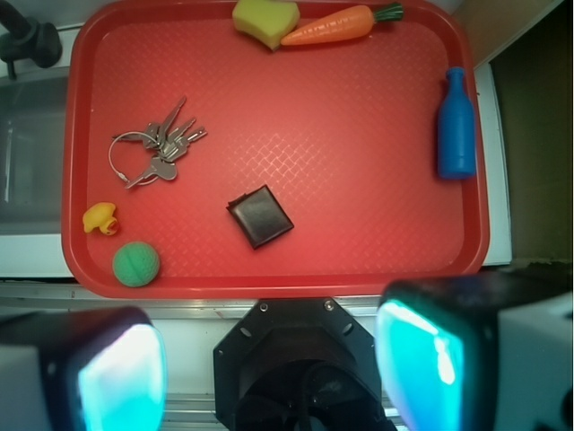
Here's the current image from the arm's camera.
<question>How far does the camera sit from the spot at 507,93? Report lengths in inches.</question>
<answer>about 11.5 inches</answer>
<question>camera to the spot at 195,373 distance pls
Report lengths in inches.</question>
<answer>about 11.2 inches</answer>
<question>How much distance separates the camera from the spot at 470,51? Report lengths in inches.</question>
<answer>about 11.5 inches</answer>
